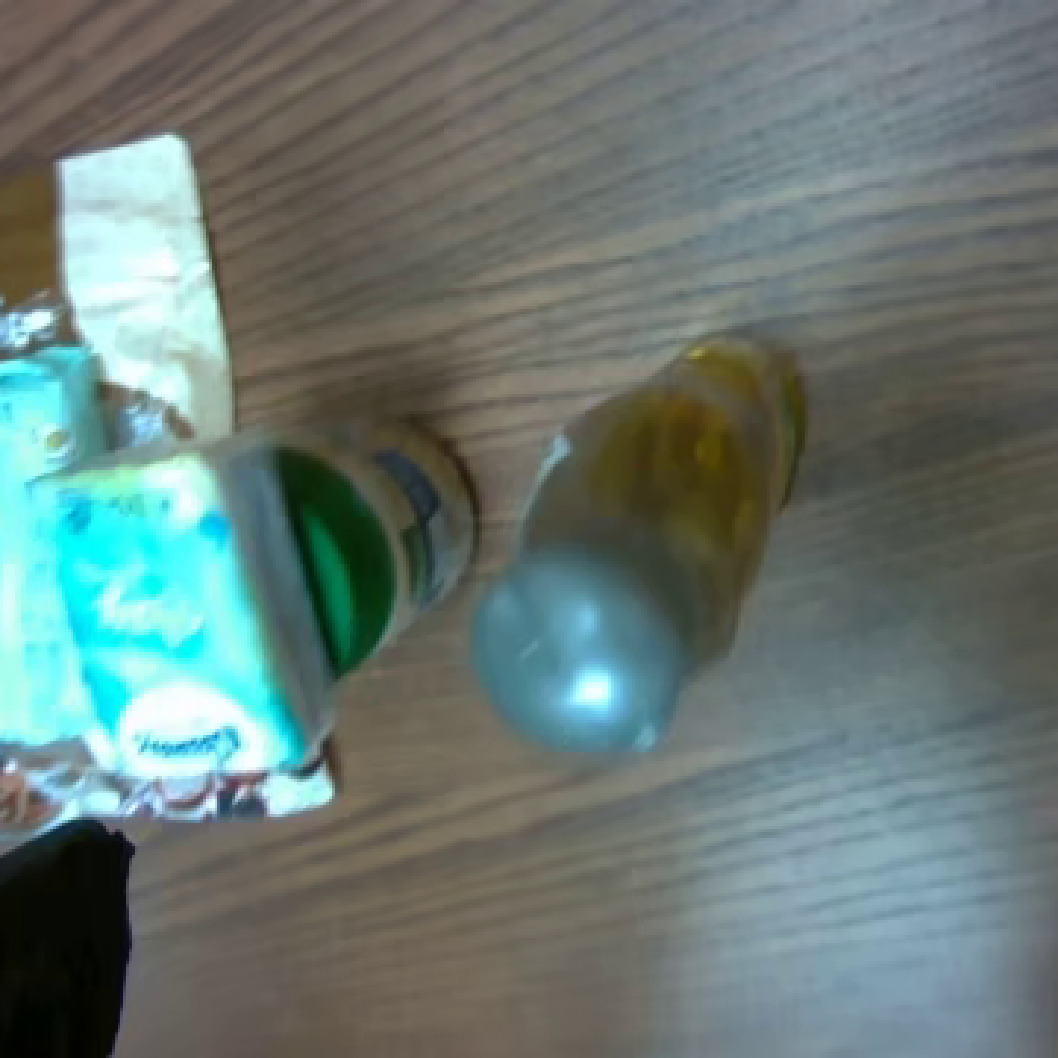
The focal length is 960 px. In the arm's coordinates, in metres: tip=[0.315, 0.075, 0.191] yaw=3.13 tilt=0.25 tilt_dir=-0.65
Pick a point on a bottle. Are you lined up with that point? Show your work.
Bottle: at (609, 606)
Where the gripper would land: (680, 706)
Error right in the image ~ -0.009 m
Error up in the image ~ 0.014 m
Image right, in the arm's axes = (cos(yaw), sin(yaw)) = (cos(3.13), sin(3.13)) = (-1.000, 0.012)
Image up, in the arm's axes = (-sin(yaw), cos(yaw)) = (-0.012, -1.000)
Move = error right * image right + error up * image up = -0.009 * (-1.000, 0.012) + 0.014 * (-0.012, -1.000) = (0.009, -0.014) m
Goal = tip + move = (0.315, 0.075) + (0.009, -0.014) = (0.324, 0.061) m
Length of the move = sqrt(0.009**2 + (-0.014)**2) = 0.017 m
Lined up (within 0.02 m)? 0.017 < 0.02, so yes
